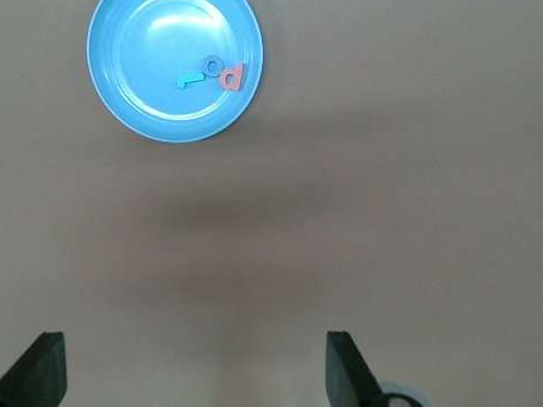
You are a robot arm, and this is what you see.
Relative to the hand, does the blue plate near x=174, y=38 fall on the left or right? left
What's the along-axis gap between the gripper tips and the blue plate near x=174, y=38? about 14.3 in
